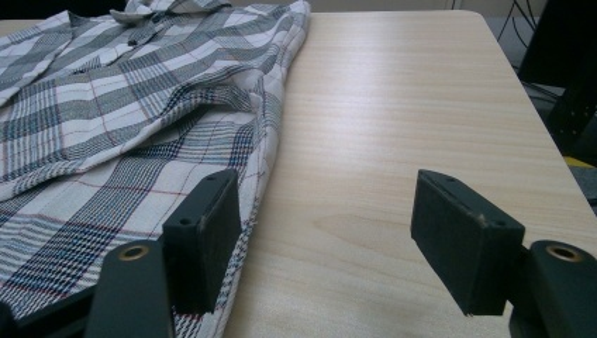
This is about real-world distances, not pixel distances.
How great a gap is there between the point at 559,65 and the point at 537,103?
223 millimetres

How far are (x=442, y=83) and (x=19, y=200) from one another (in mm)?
300

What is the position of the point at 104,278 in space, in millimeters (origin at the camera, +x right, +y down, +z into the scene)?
(-36, 20, 57)

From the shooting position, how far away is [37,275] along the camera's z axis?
14.3cm

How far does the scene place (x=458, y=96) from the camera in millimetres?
226

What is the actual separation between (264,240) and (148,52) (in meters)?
0.29

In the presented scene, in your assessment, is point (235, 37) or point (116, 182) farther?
point (235, 37)

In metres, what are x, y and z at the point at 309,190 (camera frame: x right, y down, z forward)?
(0.006, 0.012, 0.170)

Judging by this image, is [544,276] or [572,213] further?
[572,213]

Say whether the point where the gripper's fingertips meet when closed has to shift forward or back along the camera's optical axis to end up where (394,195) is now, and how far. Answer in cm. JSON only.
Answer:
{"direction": "forward", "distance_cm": 5.0}

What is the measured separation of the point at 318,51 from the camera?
310 mm

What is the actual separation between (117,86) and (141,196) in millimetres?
155

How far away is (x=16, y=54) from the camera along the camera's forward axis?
38.3 cm

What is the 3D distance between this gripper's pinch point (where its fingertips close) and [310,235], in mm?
44

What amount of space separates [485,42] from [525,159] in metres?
0.17

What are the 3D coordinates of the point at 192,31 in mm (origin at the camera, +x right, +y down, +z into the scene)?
(-134, -174, 385)

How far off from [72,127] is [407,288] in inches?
9.78

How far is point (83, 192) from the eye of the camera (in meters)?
0.18

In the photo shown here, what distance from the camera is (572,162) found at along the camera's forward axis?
42.10 inches

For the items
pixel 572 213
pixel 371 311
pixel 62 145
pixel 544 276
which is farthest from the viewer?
pixel 62 145

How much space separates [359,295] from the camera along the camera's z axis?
0.408 feet

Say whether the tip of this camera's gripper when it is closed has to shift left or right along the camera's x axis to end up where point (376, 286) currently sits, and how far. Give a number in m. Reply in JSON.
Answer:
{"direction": "right", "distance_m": 0.024}

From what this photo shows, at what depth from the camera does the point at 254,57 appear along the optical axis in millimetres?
296

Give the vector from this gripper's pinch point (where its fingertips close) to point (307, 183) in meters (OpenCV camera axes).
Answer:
(-0.004, 0.002, 0.061)

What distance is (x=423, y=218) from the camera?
0.305ft

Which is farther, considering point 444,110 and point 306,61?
point 306,61

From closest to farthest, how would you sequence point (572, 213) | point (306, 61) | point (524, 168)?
point (572, 213) < point (524, 168) < point (306, 61)
